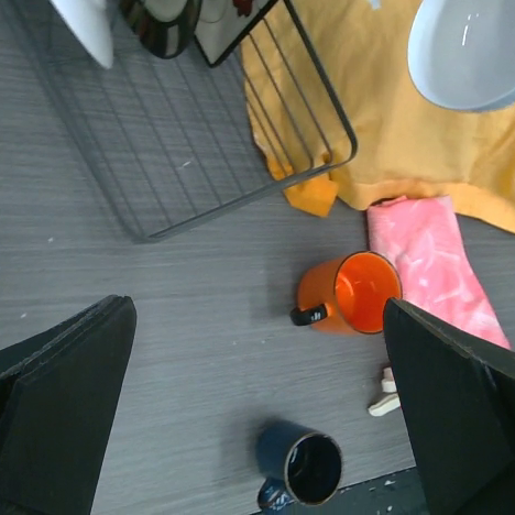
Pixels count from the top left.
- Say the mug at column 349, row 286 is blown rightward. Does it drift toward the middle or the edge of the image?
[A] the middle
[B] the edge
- B
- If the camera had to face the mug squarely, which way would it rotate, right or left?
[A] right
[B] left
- A
